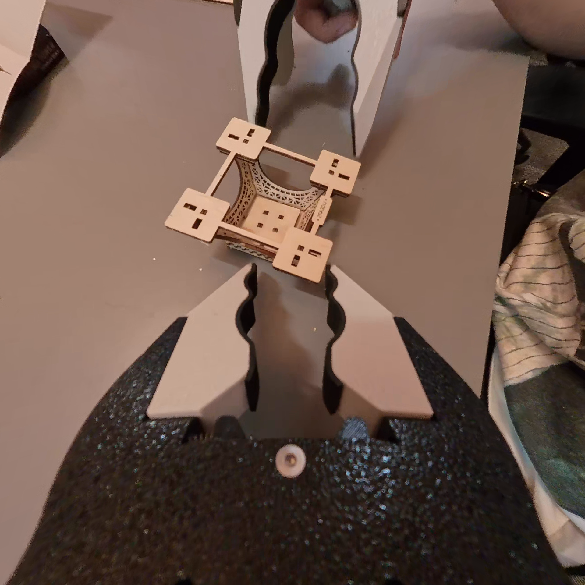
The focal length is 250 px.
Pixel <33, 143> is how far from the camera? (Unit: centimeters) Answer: About 18.3 centimeters
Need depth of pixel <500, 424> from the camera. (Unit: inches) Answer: About 7.8 inches
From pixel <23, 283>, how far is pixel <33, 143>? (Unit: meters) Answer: About 0.112 meters
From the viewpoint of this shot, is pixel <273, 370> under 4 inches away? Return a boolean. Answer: False
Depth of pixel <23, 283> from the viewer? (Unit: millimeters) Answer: About 155 millimeters
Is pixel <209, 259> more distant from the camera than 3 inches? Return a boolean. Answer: True
